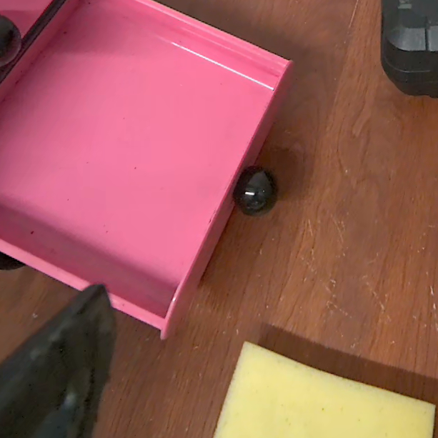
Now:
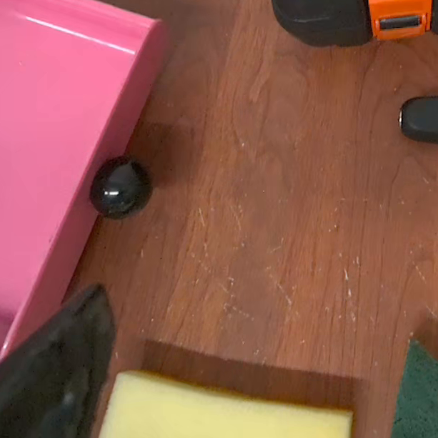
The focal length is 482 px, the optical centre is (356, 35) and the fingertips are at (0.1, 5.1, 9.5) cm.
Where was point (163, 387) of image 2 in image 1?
[280, 358]
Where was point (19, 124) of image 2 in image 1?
[179, 132]
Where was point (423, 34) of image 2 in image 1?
out of view
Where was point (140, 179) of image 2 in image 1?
[270, 186]
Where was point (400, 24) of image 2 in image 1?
out of view
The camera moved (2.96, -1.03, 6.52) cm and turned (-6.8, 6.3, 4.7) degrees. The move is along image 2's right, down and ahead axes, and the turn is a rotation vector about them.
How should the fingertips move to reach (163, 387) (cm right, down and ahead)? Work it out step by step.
In image 1: (280, 358)
Lens distortion: small
With the camera's turn undone = (280, 358) rotated by (6.8, -6.3, -4.7) degrees = (255, 293)
Shift in y = 293 - 387 = -94 px
Pixels from centre = 293 - 35 = 258 px
Depth = (focal length * move down - pixels from centre * move ahead) / shift = (482 * (-1.03) - 258 * 6.52) / (-94) = (-496.46 - 1682.16) / (-94) = -2178.62 / (-94) = 23.2 cm
Right of the camera ~ -9.2 cm
Down from the camera ~ 15.8 cm
From the fingertips = (right, down, depth) - fingertips = (-9.2, 15.8, 23.2) - (0.1, 5.1, 9.5) = (-9.3, 10.7, 13.7) cm
Would closing now pinch that exact spot? no
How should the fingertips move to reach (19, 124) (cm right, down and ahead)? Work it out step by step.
In image 1: (179, 132)
Lens distortion: small
With the camera's turn undone = (179, 132) rotated by (6.8, -6.3, -4.7) degrees = (127, 93)
Shift in x = 127 - 19 = 108 px
Pixels from centre = 127 - 356 = -229 px
Depth = (focal length * move right - pixels from centre * move ahead) / shift = (482 * 2.96 - (-229) * 6.52) / 108 = (1426.72 - (-1493.08)) / 108 = 2919.8 / 108 = 27.0 cm
Right of the camera ~ -18.8 cm
Down from the camera ~ 4.7 cm
From the fingertips = (right, down, depth) - fingertips = (-18.8, 4.7, 27.0) - (0.1, 5.1, 9.5) = (-18.9, -0.4, 17.5) cm
Would closing now pinch that exact spot? no
